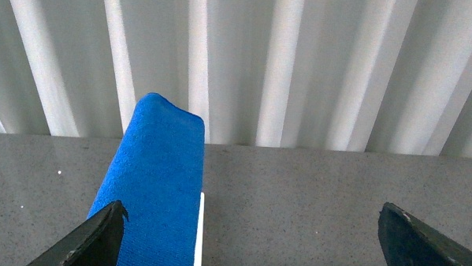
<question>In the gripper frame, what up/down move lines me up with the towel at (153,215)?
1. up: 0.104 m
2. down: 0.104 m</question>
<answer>2.</answer>
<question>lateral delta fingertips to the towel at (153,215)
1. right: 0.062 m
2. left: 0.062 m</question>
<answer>2.</answer>
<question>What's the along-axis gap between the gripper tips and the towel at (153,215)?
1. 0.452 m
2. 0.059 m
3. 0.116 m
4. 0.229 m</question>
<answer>3.</answer>
